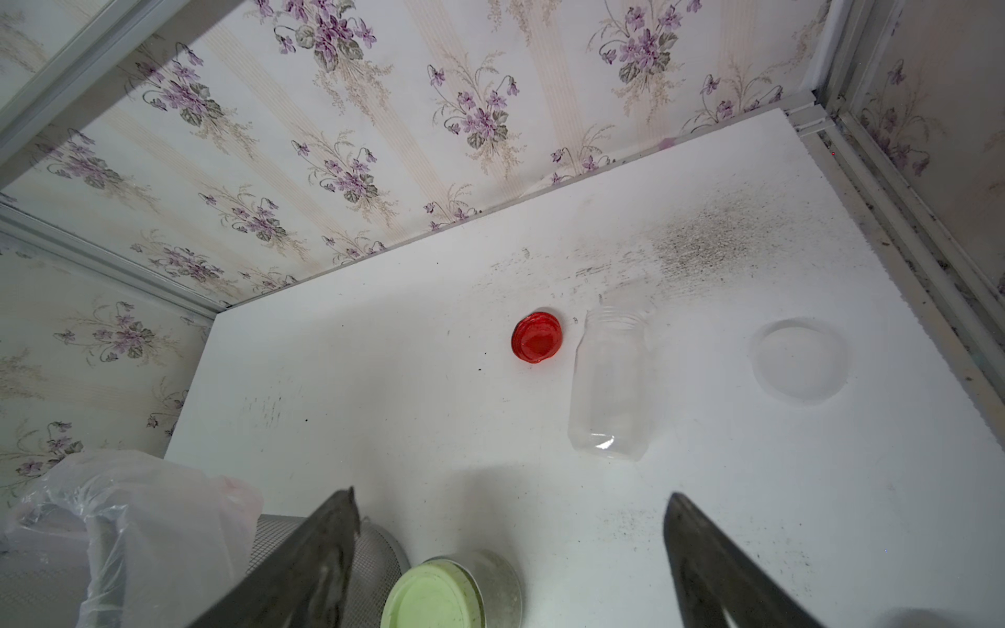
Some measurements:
(1) Which lies at a shorter distance from the camera: the pale green lid located at 434,598 or the red lid located at 535,341? Reply in plain English.
Solution: The pale green lid is closer.
